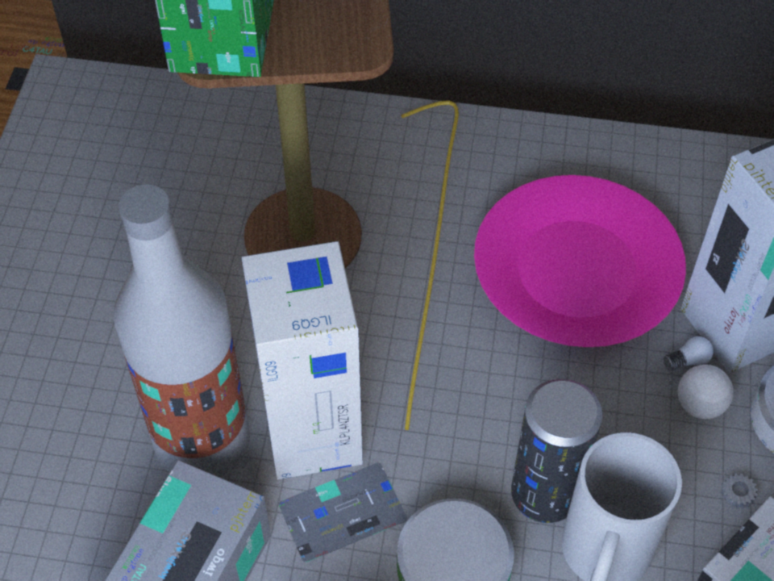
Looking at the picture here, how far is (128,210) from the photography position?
790 millimetres

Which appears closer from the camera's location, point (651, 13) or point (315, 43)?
point (315, 43)

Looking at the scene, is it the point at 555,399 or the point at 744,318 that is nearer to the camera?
the point at 555,399

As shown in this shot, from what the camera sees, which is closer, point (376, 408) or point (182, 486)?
point (182, 486)

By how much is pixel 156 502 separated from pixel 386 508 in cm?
18.0

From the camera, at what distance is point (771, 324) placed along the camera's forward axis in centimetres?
103.6

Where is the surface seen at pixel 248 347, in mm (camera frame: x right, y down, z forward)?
(-115, 47, 1089)

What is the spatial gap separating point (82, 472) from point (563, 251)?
17.43 inches

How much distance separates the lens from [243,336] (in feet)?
3.592

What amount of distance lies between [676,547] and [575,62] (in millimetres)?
514

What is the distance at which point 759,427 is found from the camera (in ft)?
3.377

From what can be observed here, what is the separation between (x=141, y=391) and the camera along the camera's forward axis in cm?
92.5

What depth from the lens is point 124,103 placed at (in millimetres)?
1241

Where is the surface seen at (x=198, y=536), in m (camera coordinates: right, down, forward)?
(-0.132, 0.172, 0.919)

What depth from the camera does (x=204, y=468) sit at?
39.47 inches

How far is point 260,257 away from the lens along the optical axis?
89.6 centimetres

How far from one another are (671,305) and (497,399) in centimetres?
16.7
